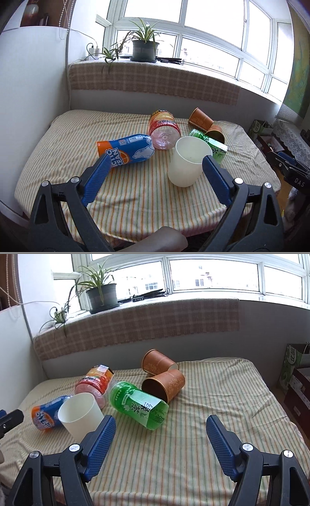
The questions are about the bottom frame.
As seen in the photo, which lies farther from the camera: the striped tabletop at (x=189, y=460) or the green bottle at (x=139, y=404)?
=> The green bottle.
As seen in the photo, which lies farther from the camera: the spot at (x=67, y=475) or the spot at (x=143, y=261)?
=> The spot at (x=143, y=261).
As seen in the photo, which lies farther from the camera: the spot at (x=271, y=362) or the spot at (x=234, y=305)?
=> The spot at (x=271, y=362).
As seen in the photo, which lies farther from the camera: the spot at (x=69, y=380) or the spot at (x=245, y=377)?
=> The spot at (x=69, y=380).
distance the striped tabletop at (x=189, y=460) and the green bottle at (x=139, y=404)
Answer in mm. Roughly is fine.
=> 130 mm.
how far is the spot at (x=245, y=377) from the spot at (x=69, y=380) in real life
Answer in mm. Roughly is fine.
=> 602 mm.
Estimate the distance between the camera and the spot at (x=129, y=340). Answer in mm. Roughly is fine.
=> 565 mm.
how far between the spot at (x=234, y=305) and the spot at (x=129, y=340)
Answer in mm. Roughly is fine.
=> 422 mm.
